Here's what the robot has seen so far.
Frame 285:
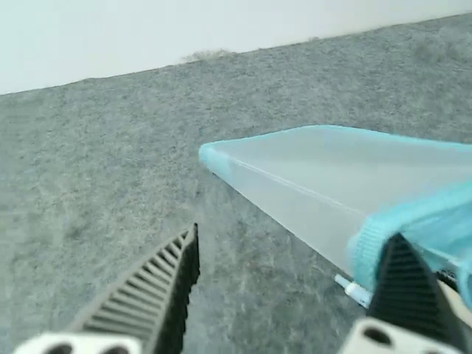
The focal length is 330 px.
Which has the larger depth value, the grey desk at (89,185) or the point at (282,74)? the point at (282,74)
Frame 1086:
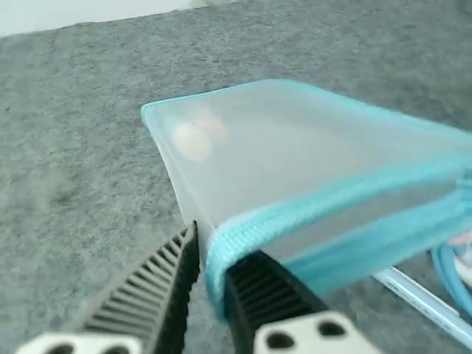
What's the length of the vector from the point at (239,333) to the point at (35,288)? 0.168 meters
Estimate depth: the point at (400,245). 0.115 meters
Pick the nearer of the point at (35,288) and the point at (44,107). the point at (35,288)
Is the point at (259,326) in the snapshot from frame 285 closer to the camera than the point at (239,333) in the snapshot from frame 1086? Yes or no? no
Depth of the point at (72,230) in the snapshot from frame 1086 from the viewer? 0.217 meters
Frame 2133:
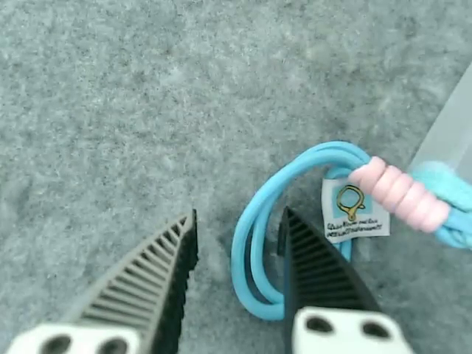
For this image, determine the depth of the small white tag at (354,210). 0.141 meters
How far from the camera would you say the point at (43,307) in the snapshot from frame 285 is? 0.227 meters
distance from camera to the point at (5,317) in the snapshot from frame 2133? 0.136 meters
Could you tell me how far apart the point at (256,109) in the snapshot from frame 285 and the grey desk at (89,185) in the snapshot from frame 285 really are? 0.167 meters
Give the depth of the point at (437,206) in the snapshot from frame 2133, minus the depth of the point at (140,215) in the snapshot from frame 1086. -0.108 meters
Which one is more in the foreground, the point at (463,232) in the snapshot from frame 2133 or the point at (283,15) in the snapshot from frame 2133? the point at (463,232) in the snapshot from frame 2133
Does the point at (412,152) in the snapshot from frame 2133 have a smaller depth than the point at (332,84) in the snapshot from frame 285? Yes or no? yes
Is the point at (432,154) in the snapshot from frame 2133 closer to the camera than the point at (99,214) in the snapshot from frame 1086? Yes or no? yes
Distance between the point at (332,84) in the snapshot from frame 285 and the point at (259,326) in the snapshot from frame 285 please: 0.239 meters
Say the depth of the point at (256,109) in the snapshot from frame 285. 0.324 meters
